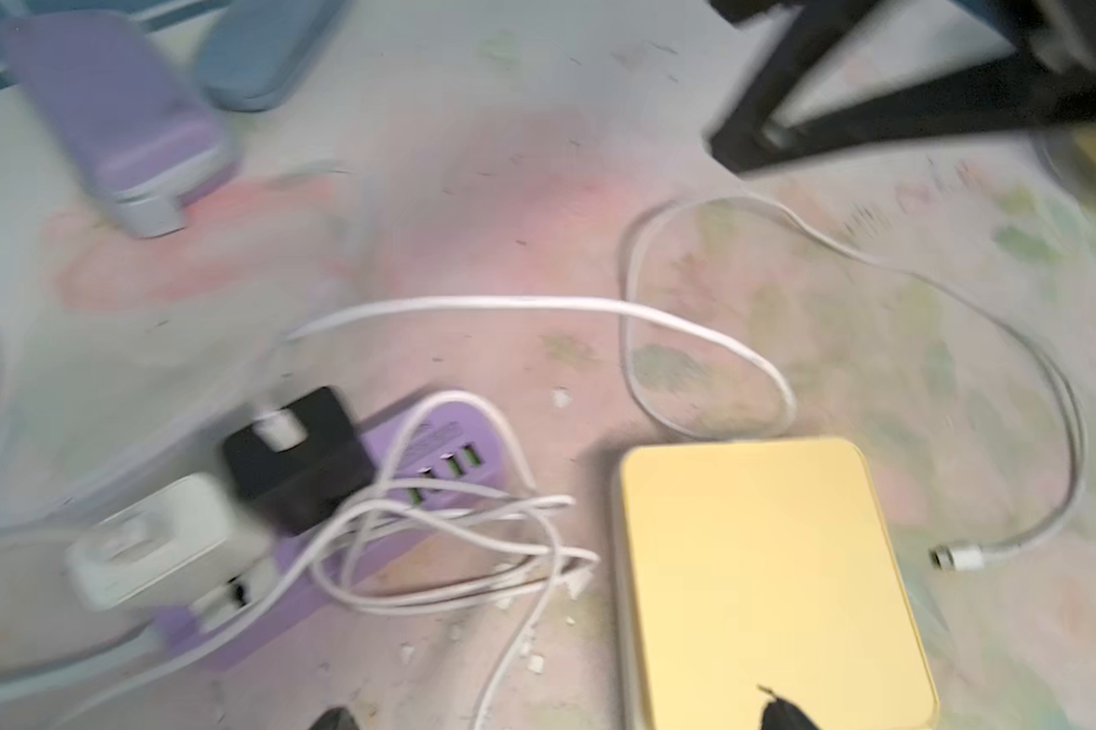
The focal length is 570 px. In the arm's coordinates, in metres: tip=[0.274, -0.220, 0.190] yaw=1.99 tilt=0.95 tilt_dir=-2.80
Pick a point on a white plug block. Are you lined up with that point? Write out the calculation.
White plug block: at (153, 542)
Going straight down, the gripper lands at: (519, 705)
Offset right in the picture ≈ -0.124 m
Offset up in the picture ≈ 0.046 m
Picture right, in the arm's axes = (cos(yaw), sin(yaw)) = (cos(1.99), sin(1.99)) = (-0.407, 0.913)
Picture up, in the arm's axes = (-sin(yaw), cos(yaw)) = (-0.913, -0.407)
Move = offset right * picture right + offset up * picture up = -0.124 * (-0.407, 0.913) + 0.046 * (-0.913, -0.407) = (0.008, -0.132) m
New position = tip + move = (0.274, -0.220) + (0.008, -0.132) = (0.282, -0.352) m
Length of the move = sqrt(0.008^2 + (-0.132)^2) = 0.132 m
Lined up (within 0.02 m)? 0.132 >= 0.02, so no
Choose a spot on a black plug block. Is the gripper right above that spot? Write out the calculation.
Black plug block: at (292, 453)
Going straight down, the gripper lands at: (519, 705)
Offset right in the picture ≈ -0.089 m
Offset up in the picture ≈ 0.078 m
Picture right, in the arm's axes = (cos(yaw), sin(yaw)) = (cos(1.99), sin(1.99)) = (-0.407, 0.913)
Picture up, in the arm's axes = (-sin(yaw), cos(yaw)) = (-0.913, -0.407)
Move = offset right * picture right + offset up * picture up = -0.089 * (-0.407, 0.913) + 0.078 * (-0.913, -0.407) = (-0.035, -0.113) m
New position = tip + move = (0.274, -0.220) + (-0.035, -0.113) = (0.239, -0.333) m
Length of the move = sqrt((-0.035)^2 + (-0.113)^2) = 0.118 m
Lined up (within 0.02 m)? 0.118 >= 0.02, so no
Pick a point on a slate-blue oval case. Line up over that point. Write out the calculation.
Slate-blue oval case: at (275, 28)
Going straight down, the gripper lands at: (519, 705)
Offset right in the picture ≈ -0.173 m
Offset up in the picture ≈ 0.374 m
Picture right, in the arm's axes = (cos(yaw), sin(yaw)) = (cos(1.99), sin(1.99)) = (-0.407, 0.913)
Picture up, in the arm's axes = (-sin(yaw), cos(yaw)) = (-0.913, -0.407)
Move = offset right * picture right + offset up * picture up = -0.173 * (-0.407, 0.913) + 0.374 * (-0.913, -0.407) = (-0.271, -0.310) m
New position = tip + move = (0.274, -0.220) + (-0.271, -0.310) = (0.003, -0.530) m
Length of the move = sqrt((-0.271)^2 + (-0.310)^2) = 0.412 m
Lined up already (within 0.02 m)? 0.412 >= 0.02, so no
